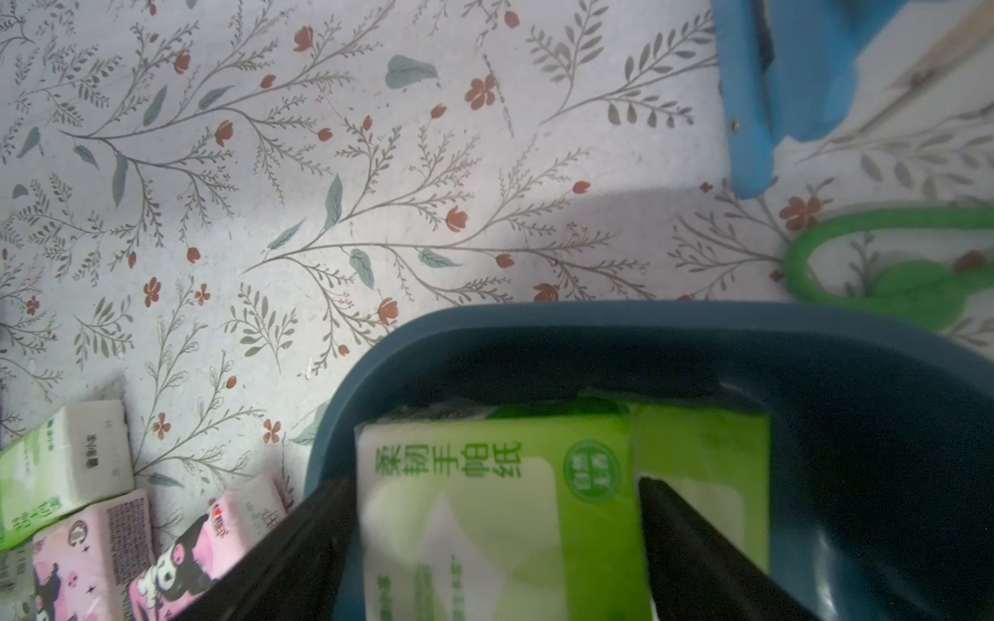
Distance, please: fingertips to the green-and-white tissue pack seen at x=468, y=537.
0.012 m
